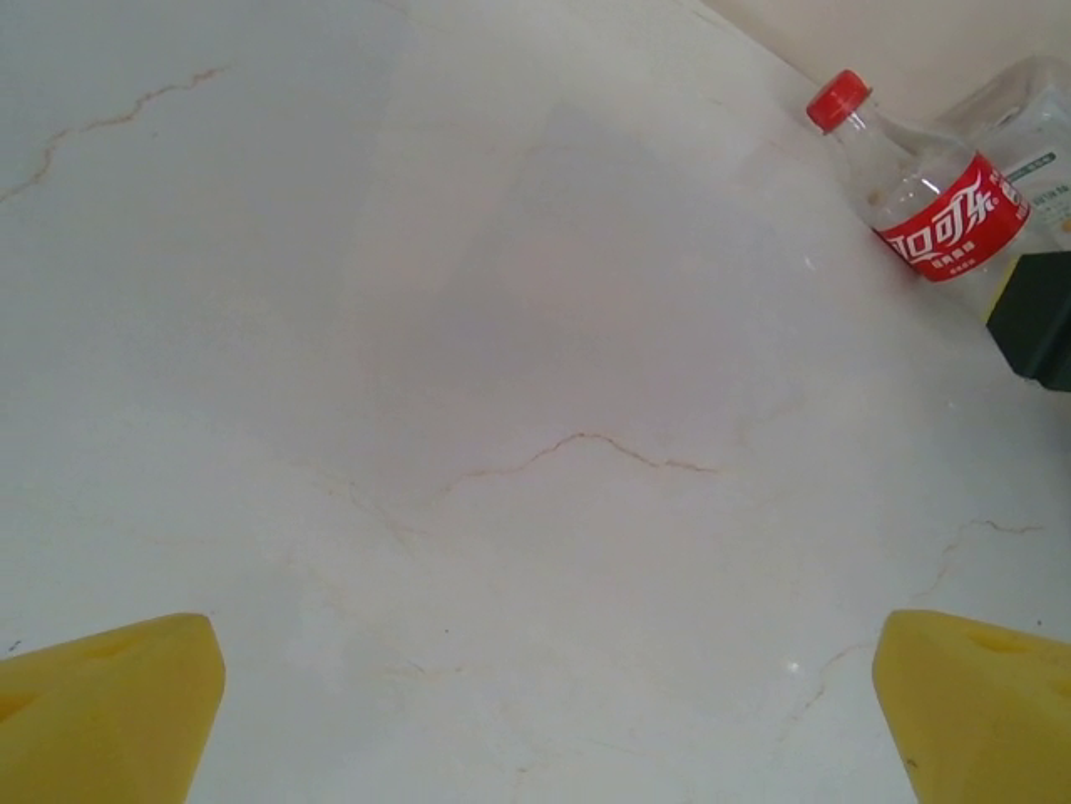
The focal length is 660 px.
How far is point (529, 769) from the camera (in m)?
0.234
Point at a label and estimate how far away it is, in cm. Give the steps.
Location: (979, 213)
Opposite edges: (938, 200), (986, 261)
Span in pixels = √((986 − 938)² + (261 − 200)²) = 78 px
Real span ≈ 4.4 cm
Depth = focal length × real span / span in pixels = 660 × 4.4 / 78 = 37.2 cm
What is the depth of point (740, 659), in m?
0.279
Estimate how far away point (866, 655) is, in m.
0.305
